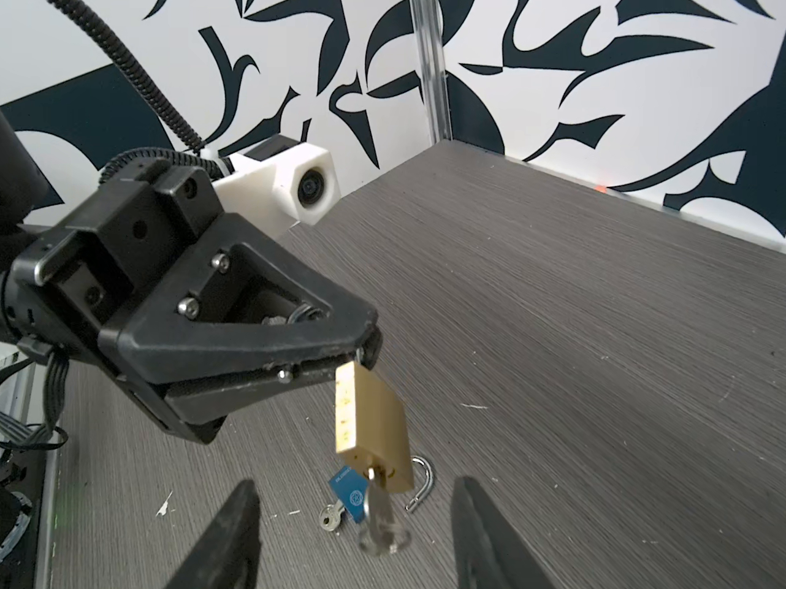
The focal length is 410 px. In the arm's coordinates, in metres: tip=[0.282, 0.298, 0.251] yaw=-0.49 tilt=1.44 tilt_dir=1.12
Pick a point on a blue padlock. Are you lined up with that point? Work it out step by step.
Blue padlock: pixel (345, 484)
Spot straight below the gripper: below the image
Gap right in the image ≈ -0.065 m
Gap up in the image ≈ 0.131 m
Image right, in the arm's axes = (cos(yaw), sin(yaw)) = (cos(-0.49), sin(-0.49)) = (0.882, -0.471)
Image up, in the arm's axes = (-sin(yaw), cos(yaw)) = (0.471, 0.882)
Move = gap right · image right + gap up · image up = -0.065 · (0.882, -0.471) + 0.131 · (0.471, 0.882) = (0.004, 0.146) m
Goal = tip + move = (0.282, 0.298) + (0.004, 0.146) = (0.286, 0.444) m
Distance to move = √(0.004² + 0.146²) = 0.146 m
Lined up (within 0.02 m)? 0.146 ≥ 0.02, so no
